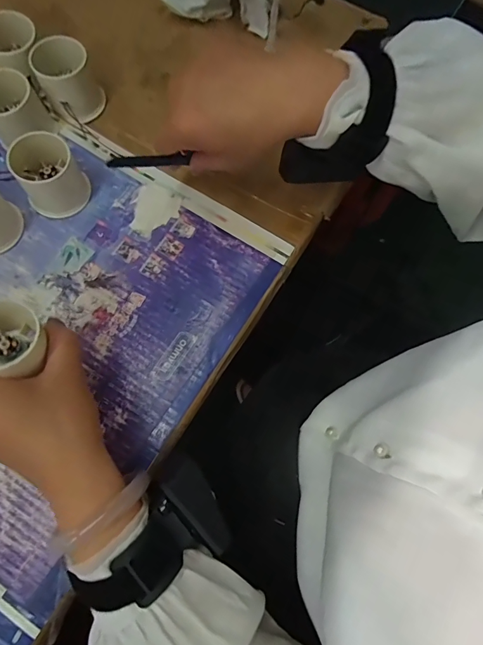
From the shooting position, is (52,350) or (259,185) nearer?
(52,350)

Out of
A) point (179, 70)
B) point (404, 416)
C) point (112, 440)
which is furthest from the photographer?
point (179, 70)

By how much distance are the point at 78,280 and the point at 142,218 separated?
0.083 metres

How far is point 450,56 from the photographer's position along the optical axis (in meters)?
0.252

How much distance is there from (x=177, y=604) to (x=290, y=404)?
177 millimetres

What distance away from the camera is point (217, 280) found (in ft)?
1.149

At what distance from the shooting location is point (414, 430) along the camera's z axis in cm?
24.3

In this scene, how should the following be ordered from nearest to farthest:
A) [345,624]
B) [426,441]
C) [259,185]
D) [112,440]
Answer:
1. [345,624]
2. [426,441]
3. [112,440]
4. [259,185]

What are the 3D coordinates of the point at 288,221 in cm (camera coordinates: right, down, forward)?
(4.4, -9.6, 36.8)

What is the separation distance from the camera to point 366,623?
7.28 inches

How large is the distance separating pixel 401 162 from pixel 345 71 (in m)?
0.080

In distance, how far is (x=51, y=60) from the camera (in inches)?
14.38

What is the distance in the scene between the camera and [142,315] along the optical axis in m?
0.340

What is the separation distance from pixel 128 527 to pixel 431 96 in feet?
1.103

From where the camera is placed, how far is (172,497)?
262 mm

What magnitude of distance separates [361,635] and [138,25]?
1.843ft

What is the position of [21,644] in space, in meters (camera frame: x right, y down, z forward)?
(-0.154, 0.226, 0.271)

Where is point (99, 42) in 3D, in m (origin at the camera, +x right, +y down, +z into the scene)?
(-0.155, -0.305, 0.421)

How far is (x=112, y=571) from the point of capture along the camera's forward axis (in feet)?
0.749

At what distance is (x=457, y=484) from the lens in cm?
20.4

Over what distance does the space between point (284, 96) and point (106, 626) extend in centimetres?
34.2

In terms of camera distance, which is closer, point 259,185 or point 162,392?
point 162,392
